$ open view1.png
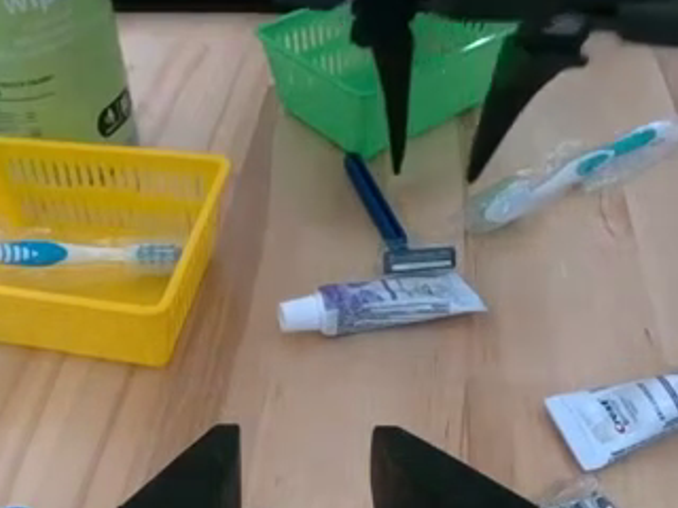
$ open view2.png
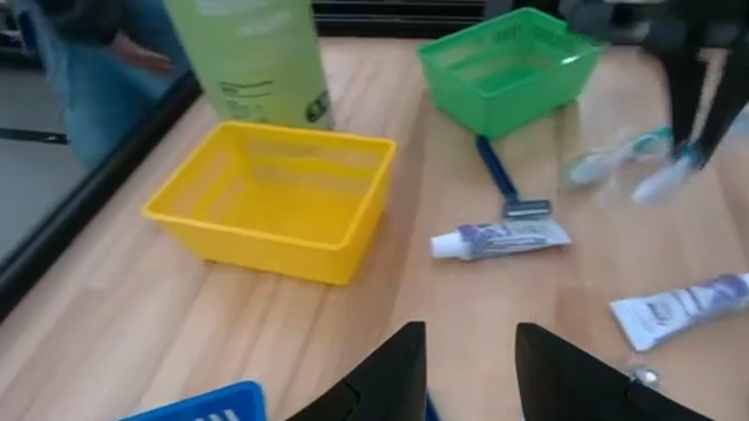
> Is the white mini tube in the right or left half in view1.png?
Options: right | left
right
